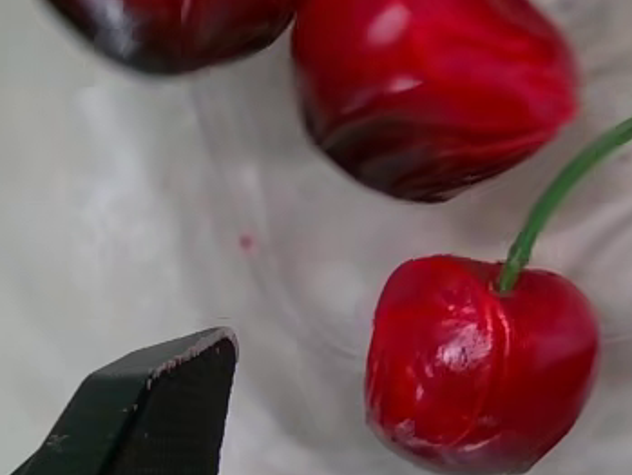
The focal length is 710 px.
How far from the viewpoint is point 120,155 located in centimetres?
11.7

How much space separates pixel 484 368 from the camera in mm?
82

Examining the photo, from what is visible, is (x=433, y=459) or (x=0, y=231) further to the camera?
(x=0, y=231)

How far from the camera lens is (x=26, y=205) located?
0.124 m

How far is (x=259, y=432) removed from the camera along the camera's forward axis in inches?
4.81

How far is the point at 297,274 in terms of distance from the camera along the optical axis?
11.4cm

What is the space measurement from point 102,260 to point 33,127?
2.3 cm

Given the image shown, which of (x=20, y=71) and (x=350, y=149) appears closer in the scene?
(x=350, y=149)

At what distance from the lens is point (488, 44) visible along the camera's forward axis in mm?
72

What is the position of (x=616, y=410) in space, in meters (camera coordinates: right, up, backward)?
(0.047, -0.027, -0.106)

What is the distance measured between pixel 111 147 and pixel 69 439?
5.9 cm

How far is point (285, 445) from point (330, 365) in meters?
0.018

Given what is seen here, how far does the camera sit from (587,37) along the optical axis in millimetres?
94

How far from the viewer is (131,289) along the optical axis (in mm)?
123

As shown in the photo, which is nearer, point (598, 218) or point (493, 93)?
point (493, 93)

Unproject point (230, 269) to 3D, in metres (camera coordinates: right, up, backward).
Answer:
(-0.013, -0.005, -0.117)

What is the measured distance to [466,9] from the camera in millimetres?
72

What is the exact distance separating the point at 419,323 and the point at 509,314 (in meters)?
0.011

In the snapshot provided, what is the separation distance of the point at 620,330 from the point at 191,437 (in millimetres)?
64

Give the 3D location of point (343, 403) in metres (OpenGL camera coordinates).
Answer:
(0.004, -0.027, -0.116)
